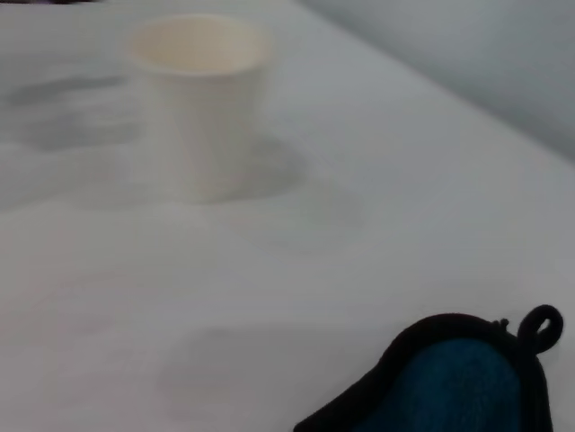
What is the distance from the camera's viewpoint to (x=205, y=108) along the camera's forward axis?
0.298 meters

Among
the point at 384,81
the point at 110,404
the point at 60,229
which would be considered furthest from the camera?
the point at 384,81

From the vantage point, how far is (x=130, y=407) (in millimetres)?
244

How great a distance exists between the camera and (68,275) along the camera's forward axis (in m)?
0.308

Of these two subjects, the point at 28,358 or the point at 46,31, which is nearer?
the point at 28,358

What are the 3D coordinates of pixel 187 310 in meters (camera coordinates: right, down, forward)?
(-0.055, 0.049, 0.284)

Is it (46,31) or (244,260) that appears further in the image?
(46,31)

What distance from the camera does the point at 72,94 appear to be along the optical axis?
1.494ft

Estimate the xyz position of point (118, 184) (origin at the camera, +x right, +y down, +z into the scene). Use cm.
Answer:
(-11.9, -2.2, 37.0)

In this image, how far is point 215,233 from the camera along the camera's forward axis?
1.099ft

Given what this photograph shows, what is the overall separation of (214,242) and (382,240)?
0.100m

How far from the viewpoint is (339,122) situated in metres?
0.416

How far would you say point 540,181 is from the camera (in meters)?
0.372

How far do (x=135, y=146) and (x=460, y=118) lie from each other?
0.251 meters

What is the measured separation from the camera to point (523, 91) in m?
0.422

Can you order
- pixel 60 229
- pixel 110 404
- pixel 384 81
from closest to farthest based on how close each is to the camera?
pixel 110 404 < pixel 60 229 < pixel 384 81

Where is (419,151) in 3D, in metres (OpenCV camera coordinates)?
(0.090, -0.047, 0.389)

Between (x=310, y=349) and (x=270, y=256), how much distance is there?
70mm

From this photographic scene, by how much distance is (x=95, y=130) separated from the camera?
417 mm

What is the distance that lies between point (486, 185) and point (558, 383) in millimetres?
146

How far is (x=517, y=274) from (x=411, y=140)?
13.5cm

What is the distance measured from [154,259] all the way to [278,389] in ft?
0.379

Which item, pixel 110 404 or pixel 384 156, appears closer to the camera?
pixel 110 404
